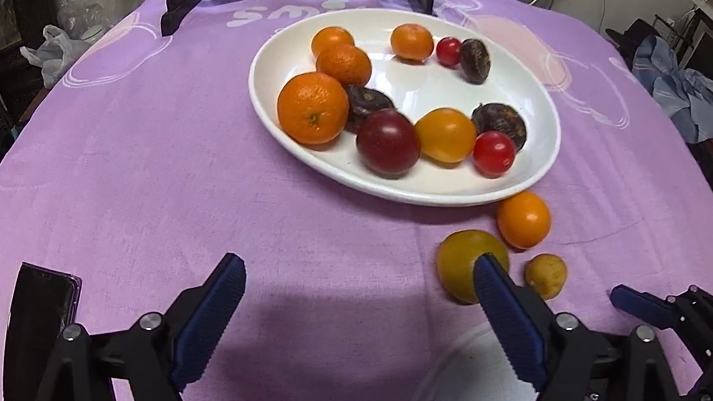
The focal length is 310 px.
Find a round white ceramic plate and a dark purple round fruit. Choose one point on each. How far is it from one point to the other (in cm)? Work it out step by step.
Round white ceramic plate: pixel (418, 88), depth ≈ 26.8 cm
Dark purple round fruit: pixel (387, 136), depth ≈ 17.5 cm
Gap in the image plane ≈ 6.7 cm
Depth gap = 26.8 - 17.5 = 9.3 cm
Straight-line distance = √(gap in the image plane² + depth gap²) = √(6.7² + 9.3²) = 11.5 cm
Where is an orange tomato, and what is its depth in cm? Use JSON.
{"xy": [522, 216], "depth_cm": 16.4}
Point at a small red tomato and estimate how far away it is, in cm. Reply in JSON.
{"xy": [494, 153], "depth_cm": 18.8}
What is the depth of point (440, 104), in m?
0.257
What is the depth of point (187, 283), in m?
0.146
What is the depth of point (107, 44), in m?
0.282
